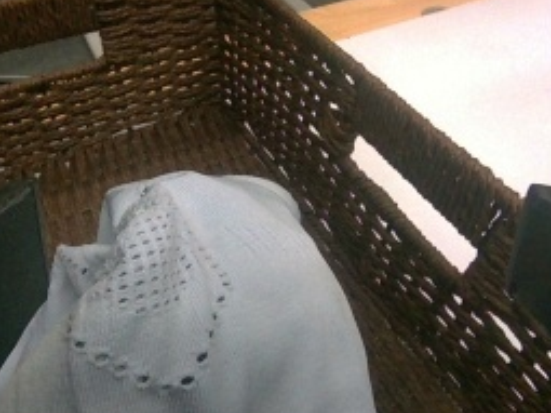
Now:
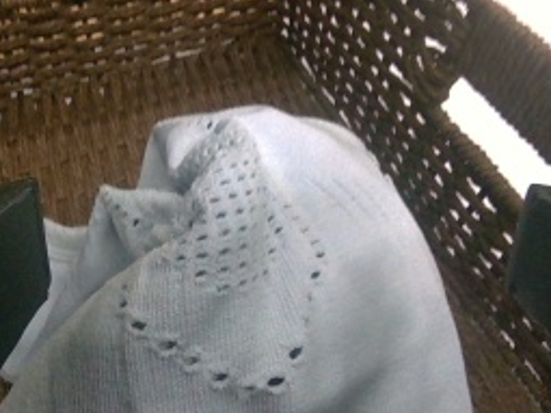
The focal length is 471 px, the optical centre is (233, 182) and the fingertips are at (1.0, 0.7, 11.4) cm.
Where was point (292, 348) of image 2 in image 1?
[199, 354]
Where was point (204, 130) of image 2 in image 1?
[138, 194]
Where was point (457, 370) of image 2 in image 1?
[358, 374]
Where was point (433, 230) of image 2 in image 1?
[361, 262]
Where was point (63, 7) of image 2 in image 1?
[29, 96]
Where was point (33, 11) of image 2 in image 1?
[2, 101]
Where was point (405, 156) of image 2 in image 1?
[331, 201]
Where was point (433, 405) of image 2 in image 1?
[335, 401]
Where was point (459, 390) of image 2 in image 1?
[361, 390]
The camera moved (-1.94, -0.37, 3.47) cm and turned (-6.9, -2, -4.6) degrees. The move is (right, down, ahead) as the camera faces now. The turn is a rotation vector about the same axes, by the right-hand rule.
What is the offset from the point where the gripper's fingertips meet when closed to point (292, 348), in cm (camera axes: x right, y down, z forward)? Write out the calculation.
Match in image 1: (199, 354)
Lens distortion: small
Corrected for the turn = (199, 354) rotated by (6.9, 2, 4.6) degrees = (205, 289)
Parallax in x = 205 − 292 = -87 px
Pixels from centre = 205 − 233 = -28 px
Depth = (focal length × move right − pixels from centre × move ahead) ÷ parallax = (471 × (-1.94) − (-28) × 3.47) ÷ (-87) = (-913.74 − (-97.16)) ÷ (-87) = -816.58 ÷ (-87) = 9.4 cm
Right of the camera = (x − centre x) × depth ÷ focal length = (292 − 233) × 9.4 ÷ 471 = 1.2 cm
Down from the camera = (y − centre y) × depth ÷ focal length = (348 − 182) × 9.4 ÷ 471 = 3.3 cm
Offset = (right, down, depth) − fingertips = (1.2, 3.3, 9.4) − (1.0, 0.7, 11.4) = (0.2, 2.6, -2.0) cm
Between the fingers? no
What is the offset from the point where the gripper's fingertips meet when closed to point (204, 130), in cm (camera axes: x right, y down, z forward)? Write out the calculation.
Match in image 1: (138, 194)
Lens distortion: small
Corrected for the turn = (138, 194) rotated by (6.9, 2, 4.6) degrees = (156, 130)
Parallax in x = 156 − 204 = -48 px
Pixels from centre = 156 − 233 = -77 px
Depth = (focal length × move right − pixels from centre × move ahead) ÷ parallax = (471 × (-1.94) − (-77) × 3.47) ÷ (-48) = (-913.74 − (-267.19)) ÷ (-48) = -646.55 ÷ (-48) = 13.5 cm
Right of the camera = (x − centre x) × depth ÷ focal length = (204 − 233) × 13.5 ÷ 471 = -0.8 cm
Down from the camera = (y − centre y) × depth ÷ focal length = (130 − 182) × 13.5 ÷ 471 = -1.5 cm
Offset = (right, down, depth) − fingertips = (-0.8, -1.5, 13.5) − (1.0, 0.7, 11.4) = (-1.8, -2.2, 2.1) cm
Between the fingers? no
